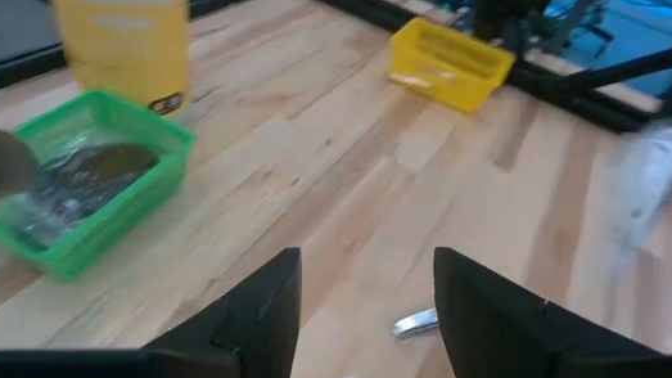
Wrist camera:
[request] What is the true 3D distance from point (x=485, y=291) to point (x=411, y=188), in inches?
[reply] About 14.5 in apart.
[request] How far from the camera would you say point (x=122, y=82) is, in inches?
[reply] 14.3 in.
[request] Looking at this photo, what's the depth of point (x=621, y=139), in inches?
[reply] Looks like 23.7 in.
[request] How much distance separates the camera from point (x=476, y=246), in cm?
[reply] 40.1 cm.
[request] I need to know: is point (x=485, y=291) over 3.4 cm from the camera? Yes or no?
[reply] yes
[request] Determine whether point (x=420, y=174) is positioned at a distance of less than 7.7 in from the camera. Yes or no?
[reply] no
